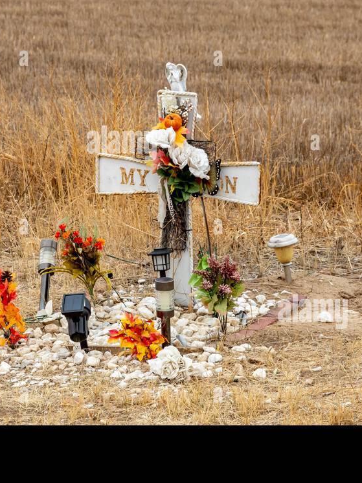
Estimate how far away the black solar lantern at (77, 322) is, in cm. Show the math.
Edge pixels: (84, 293), (80, 347)
True size: about 25.7 cm
Size in the image = sqrt((84 - 80)^2 + (347 - 293)^2) = 54 px
Focal length: about 900 px
Depth = focal length * true size / size in the image = 900 * 25.7 / 54 = 428.3 cm
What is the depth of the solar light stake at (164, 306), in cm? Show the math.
Edge pixels: (164, 276), (166, 345)
True size: about 33.3 cm
Size in the image = sqrt((166 - 164)^2 + (345 - 276)^2) = 69 px
Depth = focal length * true size / size in the image = 900 * 33.3 / 69 = 434.3 cm
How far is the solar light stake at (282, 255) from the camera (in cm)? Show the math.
Edge pixels: (269, 238), (291, 281)
True size: about 27.8 cm
Size in the image = sqrt((291 - 269)^2 + (281 - 238)^2) = 48 px
Depth = focal length * true size / size in the image = 900 * 27.8 / 48 = 521.2 cm
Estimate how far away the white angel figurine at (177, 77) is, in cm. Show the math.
Edge pixels: (176, 63), (176, 92)
True size: about 15.0 cm
Size in the image = 92 - 63 = 29 px
Depth = focal length * true size / size in the image = 900 * 15.0 / 29 = 465.5 cm
